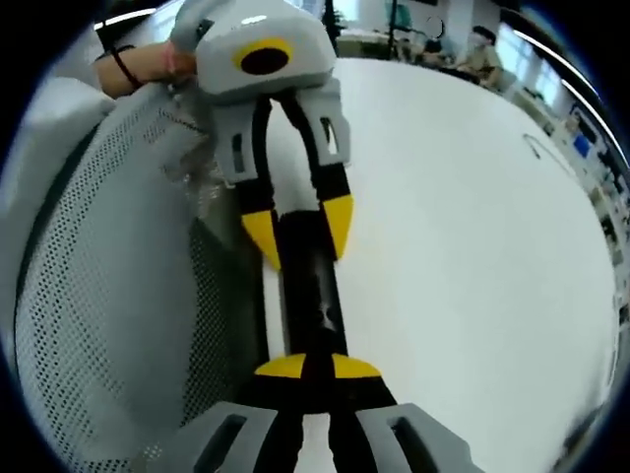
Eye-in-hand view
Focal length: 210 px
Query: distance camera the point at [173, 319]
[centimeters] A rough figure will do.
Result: 13
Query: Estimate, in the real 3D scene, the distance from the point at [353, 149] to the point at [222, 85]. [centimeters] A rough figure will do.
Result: 17
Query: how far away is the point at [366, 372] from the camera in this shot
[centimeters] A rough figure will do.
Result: 8
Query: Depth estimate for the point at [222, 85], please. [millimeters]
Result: 81
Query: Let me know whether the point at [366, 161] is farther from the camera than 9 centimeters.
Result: yes
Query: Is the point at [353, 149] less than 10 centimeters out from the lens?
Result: no
